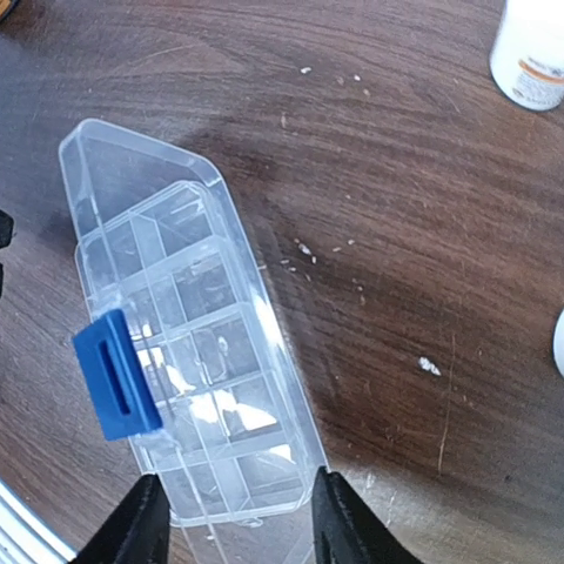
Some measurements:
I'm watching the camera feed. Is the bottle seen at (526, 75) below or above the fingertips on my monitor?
In the 2D image, the bottle seen at (526, 75) is above the fingertips.
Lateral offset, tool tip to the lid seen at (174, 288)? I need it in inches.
It comes to 1.0in to the left.
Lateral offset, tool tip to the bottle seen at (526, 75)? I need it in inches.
It comes to 3.8in to the right.
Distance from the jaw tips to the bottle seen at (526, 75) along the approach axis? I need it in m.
0.054m more.
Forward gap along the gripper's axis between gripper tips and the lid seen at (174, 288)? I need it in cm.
About 7.4cm.
